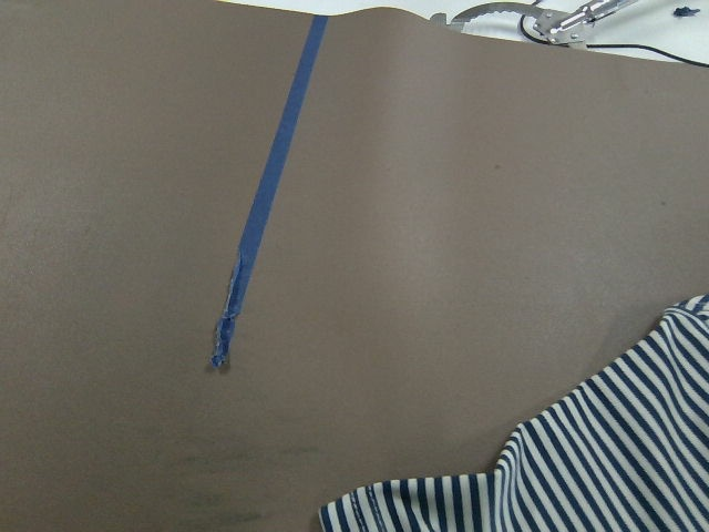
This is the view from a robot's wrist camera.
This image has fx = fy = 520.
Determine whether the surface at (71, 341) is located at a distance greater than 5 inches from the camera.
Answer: yes
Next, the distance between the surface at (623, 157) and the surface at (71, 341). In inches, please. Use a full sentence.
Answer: Going straight from the surface at (623, 157) to the surface at (71, 341) covers 11.9 inches.
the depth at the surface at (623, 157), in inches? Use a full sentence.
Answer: From the lens, the surface at (623, 157) is about 11.6 inches away.
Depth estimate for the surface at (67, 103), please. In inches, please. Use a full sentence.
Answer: The estimated depth of the surface at (67, 103) from the camera is 11.9 inches.
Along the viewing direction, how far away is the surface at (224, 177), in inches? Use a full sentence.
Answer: The z-distance from the camera to the surface at (224, 177) is 10.9 inches.
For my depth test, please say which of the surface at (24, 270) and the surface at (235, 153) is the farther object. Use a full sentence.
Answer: Of the two, the surface at (24, 270) and the surface at (235, 153), the farther is the surface at (235, 153).
